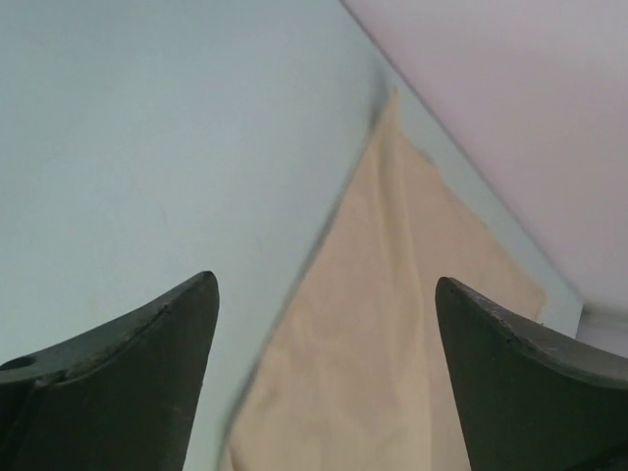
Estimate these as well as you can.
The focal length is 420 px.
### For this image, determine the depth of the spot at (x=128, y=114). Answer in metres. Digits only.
0.252

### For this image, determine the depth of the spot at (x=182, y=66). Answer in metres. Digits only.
0.269

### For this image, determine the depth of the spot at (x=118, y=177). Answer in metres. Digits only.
0.251

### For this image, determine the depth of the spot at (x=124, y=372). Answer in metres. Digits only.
0.084

